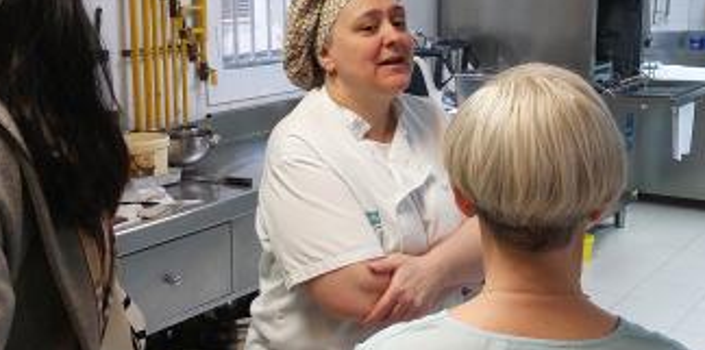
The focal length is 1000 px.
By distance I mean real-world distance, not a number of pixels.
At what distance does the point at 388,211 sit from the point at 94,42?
1.92 ft

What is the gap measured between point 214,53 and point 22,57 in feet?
9.17

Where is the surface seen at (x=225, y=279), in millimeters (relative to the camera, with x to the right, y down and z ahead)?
(-372, 311, 3058)

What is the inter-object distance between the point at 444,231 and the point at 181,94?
2223 millimetres

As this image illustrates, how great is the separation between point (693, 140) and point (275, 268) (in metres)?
4.73

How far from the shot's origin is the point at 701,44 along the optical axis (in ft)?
25.2

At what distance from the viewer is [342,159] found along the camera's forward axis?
1547 mm

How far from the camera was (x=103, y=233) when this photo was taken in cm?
116

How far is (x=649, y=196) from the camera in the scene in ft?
20.1

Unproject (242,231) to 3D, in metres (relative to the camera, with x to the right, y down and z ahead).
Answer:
(-0.32, 0.17, 3.09)

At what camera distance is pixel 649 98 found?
522 centimetres

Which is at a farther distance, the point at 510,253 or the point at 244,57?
the point at 244,57

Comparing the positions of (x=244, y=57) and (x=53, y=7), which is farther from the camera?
(x=244, y=57)

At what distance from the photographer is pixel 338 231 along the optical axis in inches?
58.4

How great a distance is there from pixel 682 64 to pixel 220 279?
5.58m

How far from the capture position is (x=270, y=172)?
62.3 inches

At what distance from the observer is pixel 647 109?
538 centimetres

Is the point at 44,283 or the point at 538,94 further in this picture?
the point at 44,283

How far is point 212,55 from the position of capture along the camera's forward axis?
150 inches

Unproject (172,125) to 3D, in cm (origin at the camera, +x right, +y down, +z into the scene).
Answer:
(-62, -18, 363)

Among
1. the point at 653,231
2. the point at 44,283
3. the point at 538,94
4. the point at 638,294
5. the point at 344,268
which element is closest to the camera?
the point at 538,94

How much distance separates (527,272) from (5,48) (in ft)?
1.84

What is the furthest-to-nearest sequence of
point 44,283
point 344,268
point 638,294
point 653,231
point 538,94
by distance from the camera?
point 653,231, point 638,294, point 344,268, point 44,283, point 538,94
